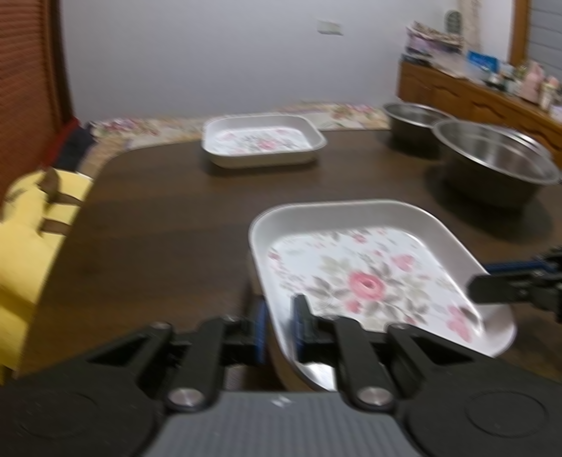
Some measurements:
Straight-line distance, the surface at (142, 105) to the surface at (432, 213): 2.2 meters.
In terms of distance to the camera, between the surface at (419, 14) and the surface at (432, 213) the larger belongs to the surface at (419, 14).
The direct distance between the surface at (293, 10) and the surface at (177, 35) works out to 0.8 meters.
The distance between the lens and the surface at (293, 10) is 1.8 meters.
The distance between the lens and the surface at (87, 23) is 1.5 meters.
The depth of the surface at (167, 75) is 1.9 meters.
